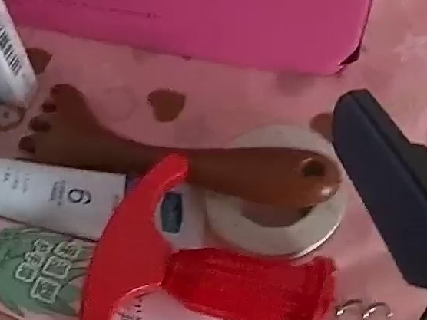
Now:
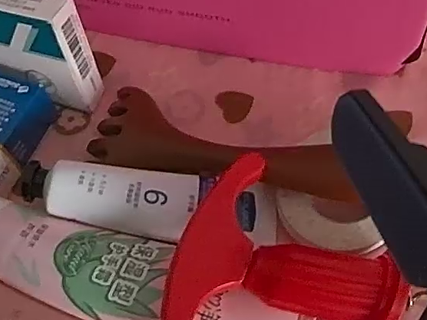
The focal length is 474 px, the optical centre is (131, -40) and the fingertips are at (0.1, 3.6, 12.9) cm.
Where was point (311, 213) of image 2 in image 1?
[236, 216]
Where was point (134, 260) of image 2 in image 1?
[56, 258]
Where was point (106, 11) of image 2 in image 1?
[41, 7]
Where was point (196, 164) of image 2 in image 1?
[124, 163]
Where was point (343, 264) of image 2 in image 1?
[265, 269]
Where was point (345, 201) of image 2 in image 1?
[273, 204]
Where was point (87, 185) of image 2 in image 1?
[11, 182]
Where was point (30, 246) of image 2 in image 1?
out of view
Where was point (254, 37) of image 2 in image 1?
[189, 35]
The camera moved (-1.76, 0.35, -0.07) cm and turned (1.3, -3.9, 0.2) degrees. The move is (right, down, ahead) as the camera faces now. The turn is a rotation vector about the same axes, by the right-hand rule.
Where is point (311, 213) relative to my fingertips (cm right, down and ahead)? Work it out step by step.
Match in image 1: (236, 216)
Lens distortion: too large to triangulate
Depth by eye ≈ 15.4 cm
Right of the camera ≈ 6.9 cm
Down from the camera ≈ 9.8 cm
From the fingertips = (right, down, depth) - fingertips = (6.9, 9.8, 15.4) - (0.1, 3.6, 12.9) = (6.8, 6.2, 2.5) cm
Would closing now pinch that exact spot? no
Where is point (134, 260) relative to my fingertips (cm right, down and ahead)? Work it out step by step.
Match in image 1: (56, 258)
Lens distortion: too large to triangulate
Depth by eye ≈ 14.4 cm
Right of the camera ≈ 0.1 cm
Down from the camera ≈ 10.7 cm
From the fingertips = (right, down, depth) - fingertips = (0.1, 10.7, 14.4) - (0.1, 3.6, 12.9) = (0.0, 7.1, 1.5) cm
Would closing now pinch that exact spot? no
